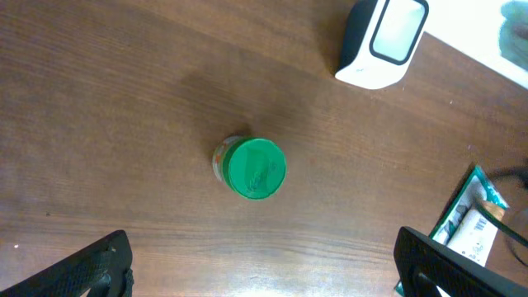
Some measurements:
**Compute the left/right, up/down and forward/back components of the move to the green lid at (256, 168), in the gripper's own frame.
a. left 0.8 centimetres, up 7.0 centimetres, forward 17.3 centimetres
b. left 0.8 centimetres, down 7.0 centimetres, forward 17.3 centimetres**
b.

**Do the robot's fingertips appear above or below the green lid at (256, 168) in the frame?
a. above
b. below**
b.

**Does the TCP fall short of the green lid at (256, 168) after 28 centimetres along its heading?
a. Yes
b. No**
b.

